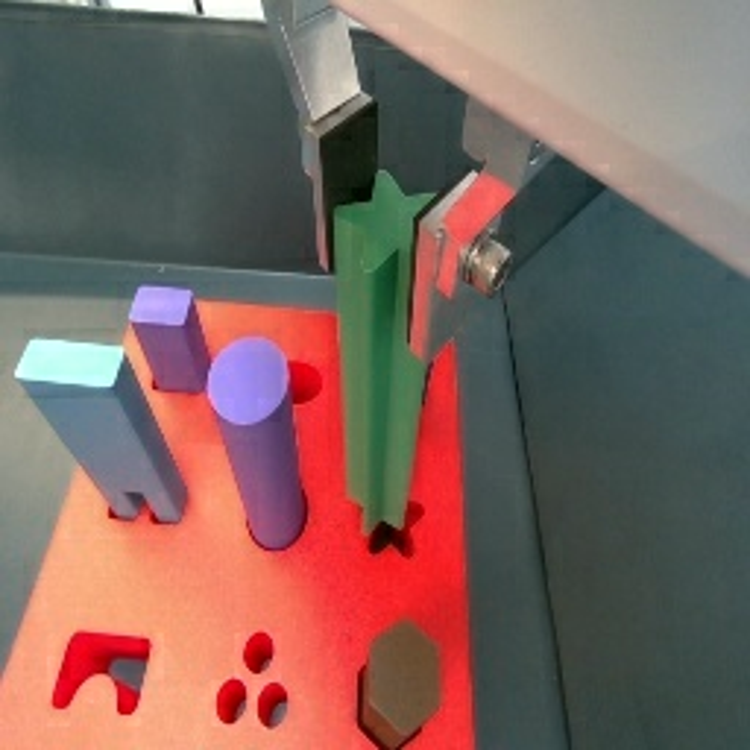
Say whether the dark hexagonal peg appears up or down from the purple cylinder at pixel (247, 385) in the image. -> down
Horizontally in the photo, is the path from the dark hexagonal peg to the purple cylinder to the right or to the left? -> left
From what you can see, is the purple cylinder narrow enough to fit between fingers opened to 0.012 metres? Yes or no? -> no
